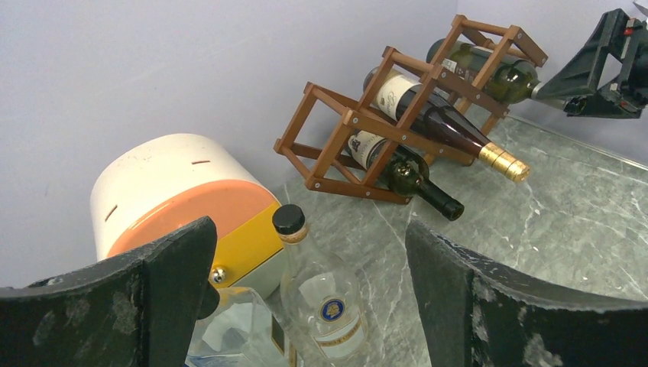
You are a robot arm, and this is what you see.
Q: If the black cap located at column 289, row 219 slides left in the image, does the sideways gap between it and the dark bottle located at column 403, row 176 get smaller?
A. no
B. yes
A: A
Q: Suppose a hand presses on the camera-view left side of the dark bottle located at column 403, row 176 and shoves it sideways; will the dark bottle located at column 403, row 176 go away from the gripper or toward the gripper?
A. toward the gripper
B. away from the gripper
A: B
